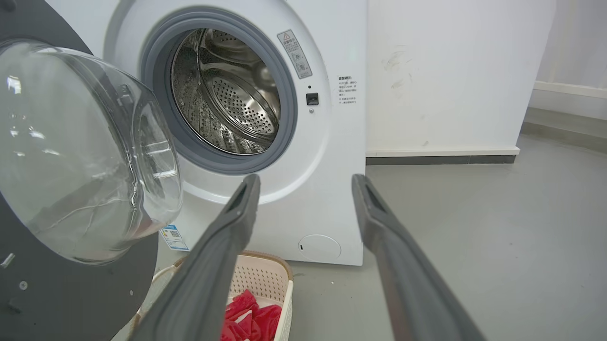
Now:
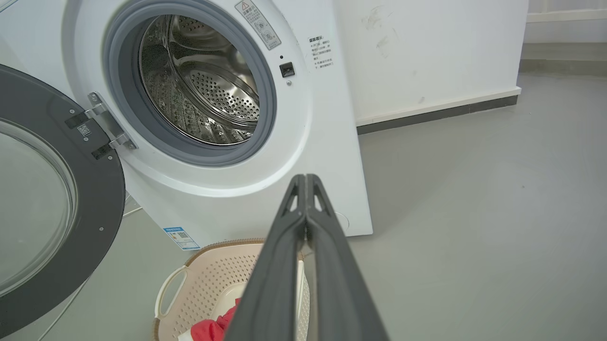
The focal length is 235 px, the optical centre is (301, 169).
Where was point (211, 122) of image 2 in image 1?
[223, 128]
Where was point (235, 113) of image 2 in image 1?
[247, 124]
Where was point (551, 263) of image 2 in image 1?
[529, 323]
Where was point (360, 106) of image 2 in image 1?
[369, 139]
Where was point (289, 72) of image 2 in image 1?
[314, 101]
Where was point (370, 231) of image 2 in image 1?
[359, 262]
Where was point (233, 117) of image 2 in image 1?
[244, 127]
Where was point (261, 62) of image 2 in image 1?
[290, 87]
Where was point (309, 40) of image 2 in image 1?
[338, 78]
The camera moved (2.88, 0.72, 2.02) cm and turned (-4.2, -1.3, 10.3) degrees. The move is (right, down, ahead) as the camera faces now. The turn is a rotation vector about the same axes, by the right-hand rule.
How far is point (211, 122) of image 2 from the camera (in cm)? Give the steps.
Same point in image 1: (223, 128)
Lens distortion: small
Corrected for the turn = (223, 128) rotated by (4.2, 1.3, -10.3) degrees = (220, 125)
Parallax in x = 220 - 211 = 9 px, too small to triangulate
Estimated depth ≈ 82.3 cm
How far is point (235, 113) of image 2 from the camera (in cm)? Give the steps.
Same point in image 1: (247, 124)
Lens distortion: small
Corrected for the turn = (247, 124) rotated by (4.2, 1.3, -10.3) degrees = (243, 116)
Parallax in x = 243 - 235 = 8 px, too small to triangulate
Estimated depth ≈ 85.9 cm
